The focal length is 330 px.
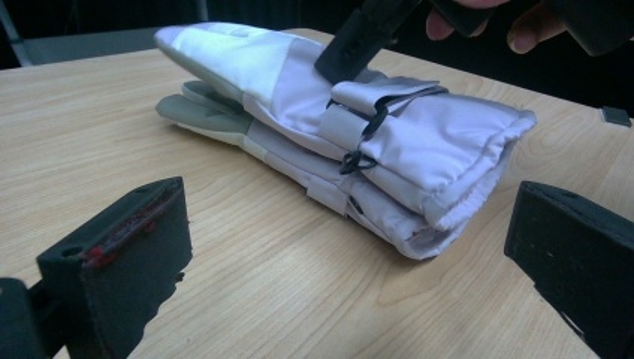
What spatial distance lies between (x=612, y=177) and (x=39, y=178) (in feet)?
1.321

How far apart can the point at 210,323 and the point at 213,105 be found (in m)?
0.165

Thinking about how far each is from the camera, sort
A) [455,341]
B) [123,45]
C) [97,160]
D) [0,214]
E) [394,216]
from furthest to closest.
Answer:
[123,45] → [97,160] → [0,214] → [394,216] → [455,341]

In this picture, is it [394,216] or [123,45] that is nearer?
[394,216]

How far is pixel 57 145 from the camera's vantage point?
0.243 m

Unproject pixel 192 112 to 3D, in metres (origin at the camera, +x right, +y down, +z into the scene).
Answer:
(-0.095, -0.051, 0.246)

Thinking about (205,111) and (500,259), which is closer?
(500,259)

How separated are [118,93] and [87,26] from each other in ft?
3.387

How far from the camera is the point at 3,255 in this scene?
158 mm

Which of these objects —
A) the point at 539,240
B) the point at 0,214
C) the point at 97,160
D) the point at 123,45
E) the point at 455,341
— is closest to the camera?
the point at 539,240

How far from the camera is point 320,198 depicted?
0.195m

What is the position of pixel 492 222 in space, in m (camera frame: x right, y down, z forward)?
(0.106, 0.026, 0.196)

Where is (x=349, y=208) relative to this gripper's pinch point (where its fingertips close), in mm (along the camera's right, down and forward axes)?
(9, 9, 72)

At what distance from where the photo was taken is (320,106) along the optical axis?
18.7 cm

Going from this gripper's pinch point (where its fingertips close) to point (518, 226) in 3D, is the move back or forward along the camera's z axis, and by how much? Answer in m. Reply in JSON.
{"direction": "back", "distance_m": 0.028}

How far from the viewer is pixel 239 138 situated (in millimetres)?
228

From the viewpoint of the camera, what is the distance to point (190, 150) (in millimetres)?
247

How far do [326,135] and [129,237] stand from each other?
0.411 feet

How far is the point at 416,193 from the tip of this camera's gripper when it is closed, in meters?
0.048

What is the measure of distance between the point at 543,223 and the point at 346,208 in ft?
0.379

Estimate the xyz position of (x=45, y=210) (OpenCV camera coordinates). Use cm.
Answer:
(-15.7, 1.7, 18.6)

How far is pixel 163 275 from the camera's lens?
0.073 m

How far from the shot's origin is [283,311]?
0.464ft

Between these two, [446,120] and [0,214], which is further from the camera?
[0,214]

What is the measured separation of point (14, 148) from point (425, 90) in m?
0.288

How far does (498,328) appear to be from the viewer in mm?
140

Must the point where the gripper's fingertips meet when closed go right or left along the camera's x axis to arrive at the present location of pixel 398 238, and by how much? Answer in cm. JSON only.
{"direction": "right", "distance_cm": 2.9}
